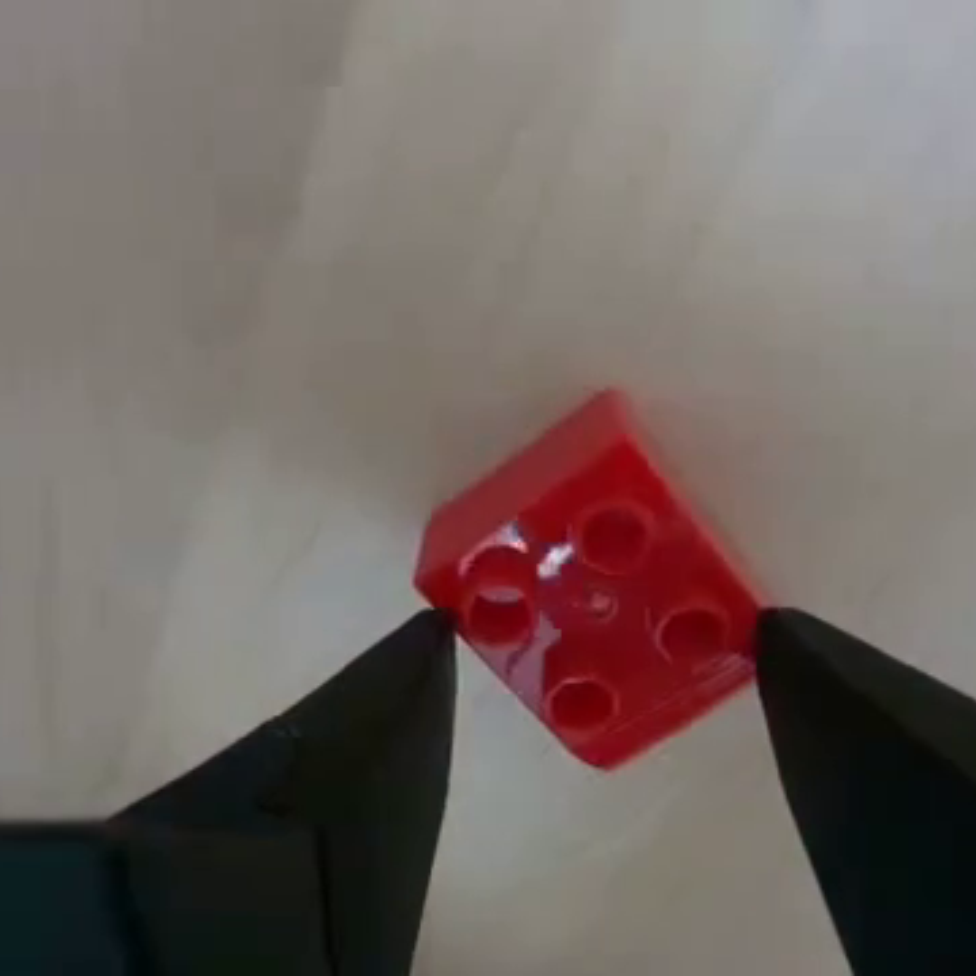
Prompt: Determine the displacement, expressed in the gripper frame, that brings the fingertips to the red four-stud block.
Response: Left by 0.3 cm, up by 0.8 cm, back by 0.7 cm

